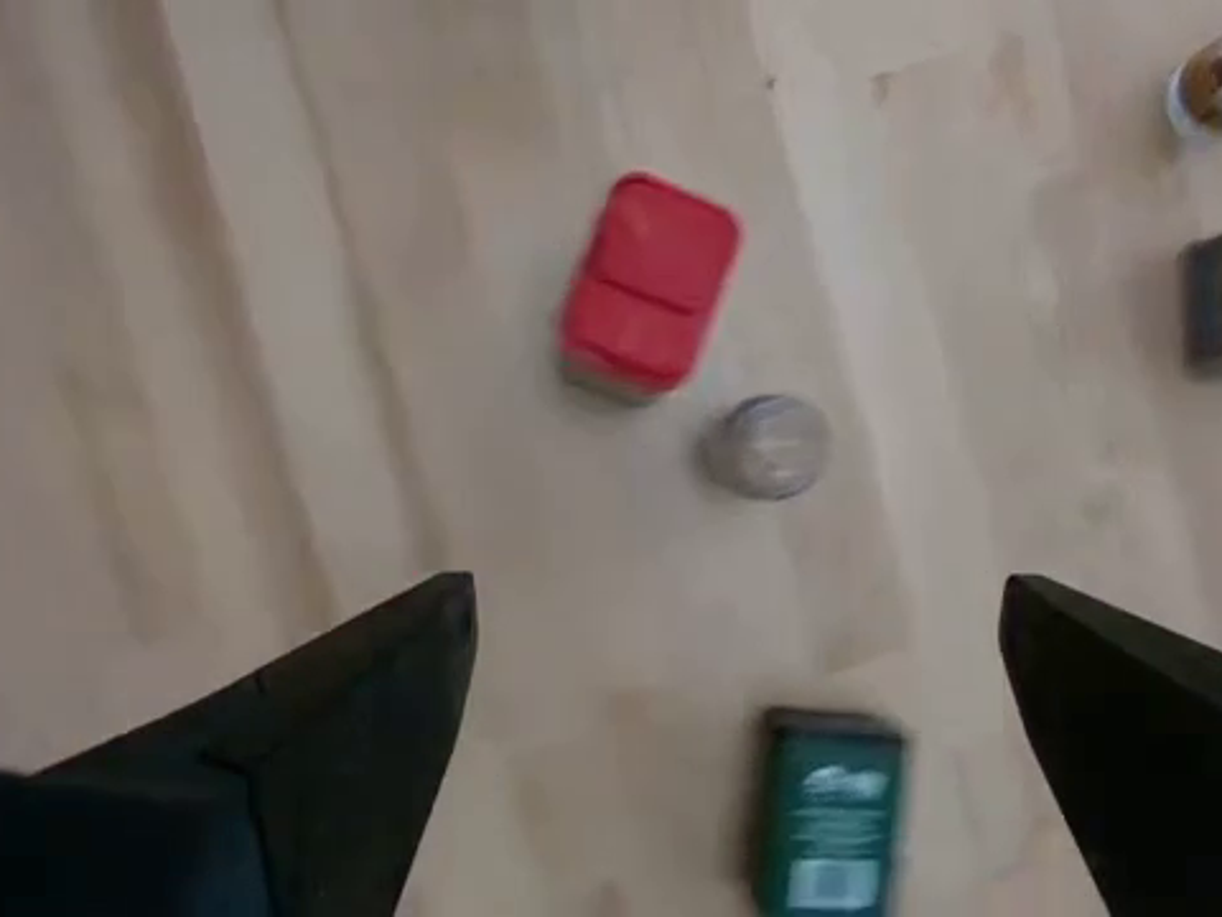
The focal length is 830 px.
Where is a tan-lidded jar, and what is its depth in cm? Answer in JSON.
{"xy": [765, 447], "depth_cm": 29.7}
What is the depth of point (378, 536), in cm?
33.4
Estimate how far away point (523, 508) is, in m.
0.342
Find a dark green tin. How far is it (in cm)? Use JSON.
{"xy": [821, 816], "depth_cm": 32.5}
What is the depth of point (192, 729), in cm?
6.4
